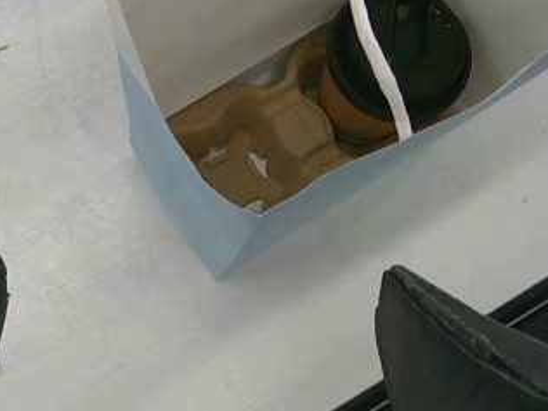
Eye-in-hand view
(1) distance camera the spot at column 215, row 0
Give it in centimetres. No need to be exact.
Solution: 34
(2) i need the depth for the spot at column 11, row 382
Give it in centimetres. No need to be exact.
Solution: 45
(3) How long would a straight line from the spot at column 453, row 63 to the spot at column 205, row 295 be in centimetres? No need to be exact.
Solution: 23
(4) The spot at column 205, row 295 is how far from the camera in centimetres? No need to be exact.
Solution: 48
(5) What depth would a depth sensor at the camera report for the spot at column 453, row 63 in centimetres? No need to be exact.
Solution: 41
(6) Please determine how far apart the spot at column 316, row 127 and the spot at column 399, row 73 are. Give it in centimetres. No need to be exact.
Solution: 8
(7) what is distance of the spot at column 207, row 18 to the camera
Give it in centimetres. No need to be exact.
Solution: 35
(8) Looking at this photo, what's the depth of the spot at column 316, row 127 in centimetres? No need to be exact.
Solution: 47
